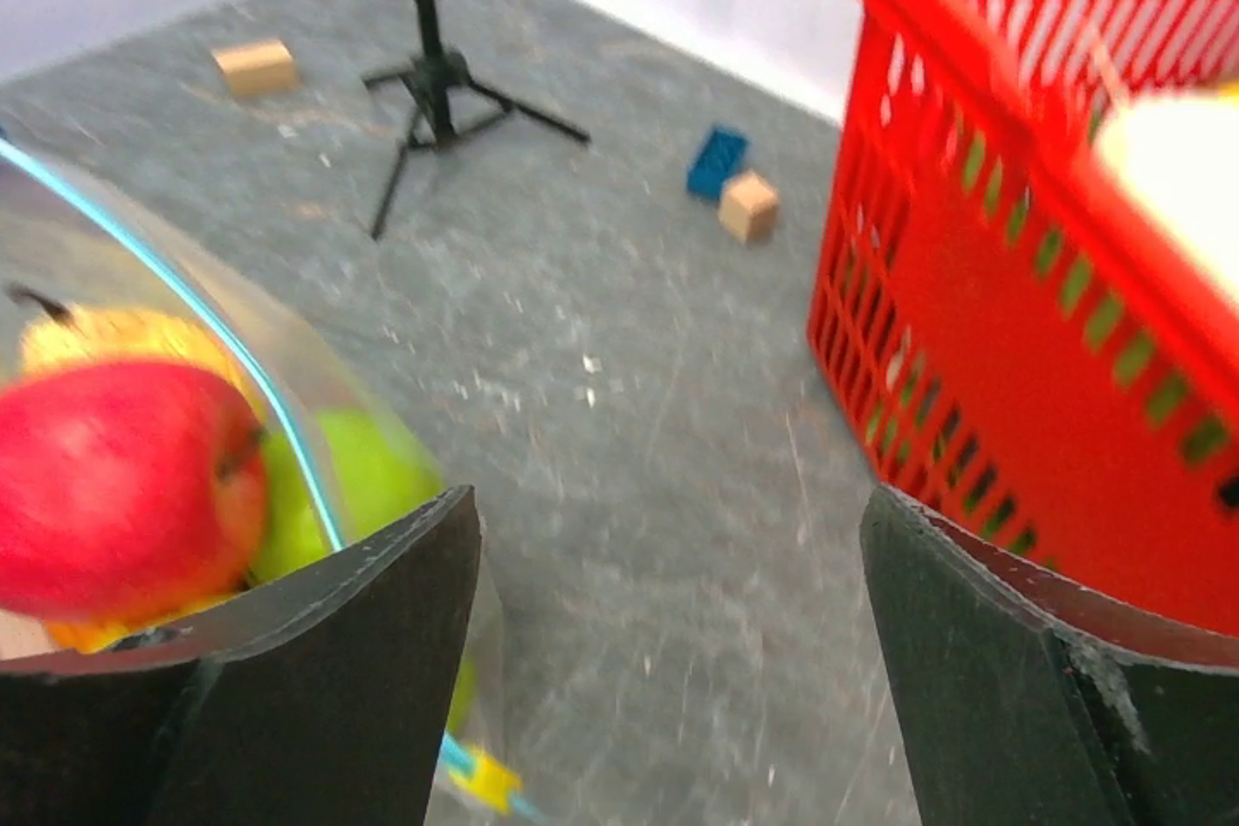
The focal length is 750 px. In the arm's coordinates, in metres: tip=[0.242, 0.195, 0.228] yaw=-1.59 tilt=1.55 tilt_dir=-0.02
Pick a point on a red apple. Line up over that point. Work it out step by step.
Red apple: at (105, 456)
Spot straight below the gripper: (616, 763)
Offset right in the image ≈ -0.134 m
Offset up in the image ≈ 0.023 m
Image right, in the arm's axes = (cos(yaw), sin(yaw)) = (cos(-1.59), sin(-1.59)) = (-0.019, -1.000)
Image up, in the arm's axes = (-sin(yaw), cos(yaw)) = (1.000, -0.019)
Move = offset right * image right + offset up * image up = -0.134 * (-0.019, -1.000) + 0.023 * (1.000, -0.019) = (0.026, 0.134) m
New position = tip + move = (0.242, 0.195) + (0.026, 0.134) = (0.268, 0.329) m
Length of the move = sqrt(0.026^2 + 0.134^2) = 0.136 m
Lined up before the move (within 0.02 m)? 0.136 >= 0.02, so no
